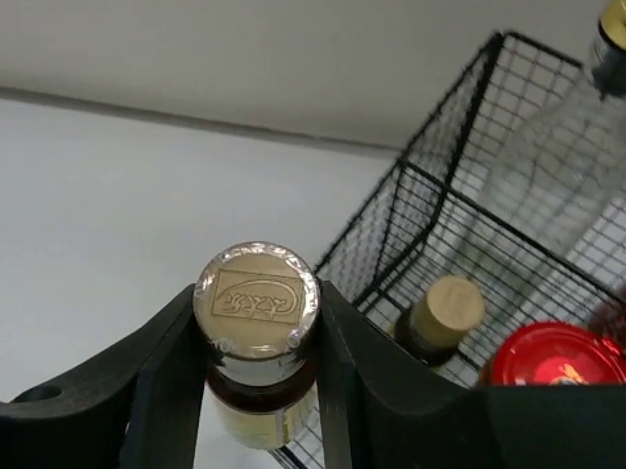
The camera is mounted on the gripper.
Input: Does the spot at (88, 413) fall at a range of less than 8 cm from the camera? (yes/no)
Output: yes
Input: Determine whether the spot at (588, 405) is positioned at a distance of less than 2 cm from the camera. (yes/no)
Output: no
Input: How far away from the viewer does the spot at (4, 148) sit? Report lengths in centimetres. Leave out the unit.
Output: 54.9
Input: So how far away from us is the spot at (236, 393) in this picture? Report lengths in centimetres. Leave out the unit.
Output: 13.3
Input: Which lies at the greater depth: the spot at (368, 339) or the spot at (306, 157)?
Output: spot at (306, 157)
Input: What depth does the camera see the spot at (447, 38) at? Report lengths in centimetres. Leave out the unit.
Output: 45.8
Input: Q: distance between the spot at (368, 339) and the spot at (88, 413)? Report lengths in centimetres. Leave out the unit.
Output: 5.5
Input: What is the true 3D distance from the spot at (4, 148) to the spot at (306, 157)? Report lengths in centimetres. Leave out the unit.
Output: 33.3
